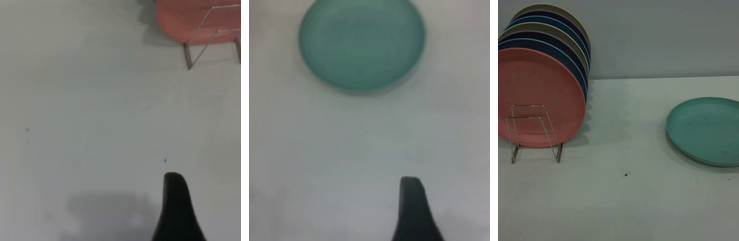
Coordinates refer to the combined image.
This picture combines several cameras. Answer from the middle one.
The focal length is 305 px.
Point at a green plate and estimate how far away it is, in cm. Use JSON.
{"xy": [362, 44], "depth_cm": 49.7}
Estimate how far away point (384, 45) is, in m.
0.493
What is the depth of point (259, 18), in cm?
53.2
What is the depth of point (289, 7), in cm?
53.5
